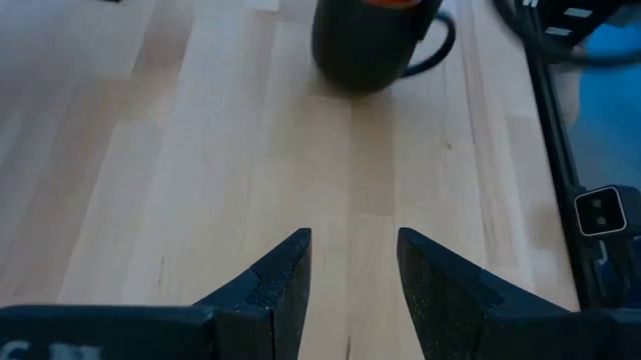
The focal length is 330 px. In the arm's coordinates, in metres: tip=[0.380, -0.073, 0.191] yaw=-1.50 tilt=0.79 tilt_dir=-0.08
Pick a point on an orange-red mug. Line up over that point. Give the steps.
Orange-red mug: at (371, 45)
Where the gripper would land: (303, 297)
Offset right in the image ≈ 0.048 m
Offset up in the image ≈ 0.204 m
Image right, in the arm's axes = (cos(yaw), sin(yaw)) = (cos(-1.50), sin(-1.50)) = (0.071, -0.997)
Image up, in the arm's axes = (-sin(yaw), cos(yaw)) = (0.997, 0.071)
Move = offset right × image right + offset up × image up = 0.048 × (0.071, -0.997) + 0.204 × (0.997, 0.071) = (0.207, -0.033) m
Goal = tip + move = (0.380, -0.073) + (0.207, -0.033) = (0.587, -0.106) m
Length of the move = √(0.207² + (-0.033)²) = 0.210 m
Already lined up (within 0.02 m)? 0.210 ≥ 0.02, so no
